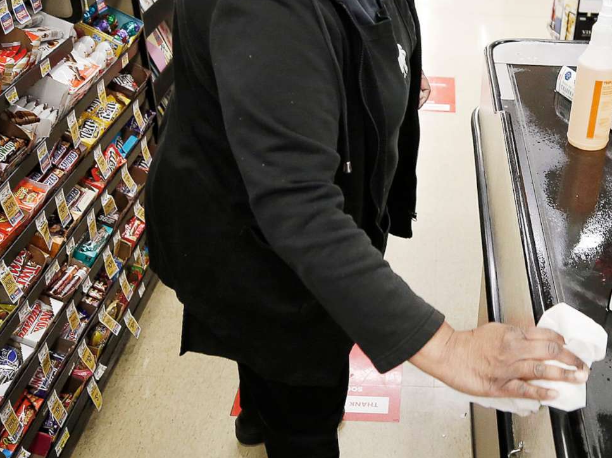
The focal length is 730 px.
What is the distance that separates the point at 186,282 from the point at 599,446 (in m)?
0.92

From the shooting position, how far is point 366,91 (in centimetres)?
128

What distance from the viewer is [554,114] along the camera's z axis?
5.79ft

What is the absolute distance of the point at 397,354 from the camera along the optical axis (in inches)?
43.5

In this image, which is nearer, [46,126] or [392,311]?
[392,311]

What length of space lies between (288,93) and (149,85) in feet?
7.14

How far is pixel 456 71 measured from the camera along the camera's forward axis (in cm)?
505

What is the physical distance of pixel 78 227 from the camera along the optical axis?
2677 millimetres

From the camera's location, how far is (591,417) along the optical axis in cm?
100

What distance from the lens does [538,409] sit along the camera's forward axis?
1.09m

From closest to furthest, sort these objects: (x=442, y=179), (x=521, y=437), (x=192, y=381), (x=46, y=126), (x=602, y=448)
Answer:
(x=602, y=448), (x=521, y=437), (x=46, y=126), (x=192, y=381), (x=442, y=179)

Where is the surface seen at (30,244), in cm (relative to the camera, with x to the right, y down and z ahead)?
(-80, 4, 245)

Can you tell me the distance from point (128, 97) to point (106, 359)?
98 cm

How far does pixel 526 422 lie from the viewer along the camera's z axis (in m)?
1.32

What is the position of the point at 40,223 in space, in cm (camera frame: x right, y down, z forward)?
(-76, -3, 241)

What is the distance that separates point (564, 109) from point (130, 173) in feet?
6.03

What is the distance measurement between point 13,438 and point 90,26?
51.6 inches

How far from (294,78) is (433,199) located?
108 inches

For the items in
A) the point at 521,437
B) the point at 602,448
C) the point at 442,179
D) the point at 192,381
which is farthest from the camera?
the point at 442,179

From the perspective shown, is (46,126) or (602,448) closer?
(602,448)

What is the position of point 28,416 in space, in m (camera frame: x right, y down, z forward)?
(-0.77, 0.54, 2.41)

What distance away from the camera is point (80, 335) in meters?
2.69

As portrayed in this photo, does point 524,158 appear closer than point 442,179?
Yes
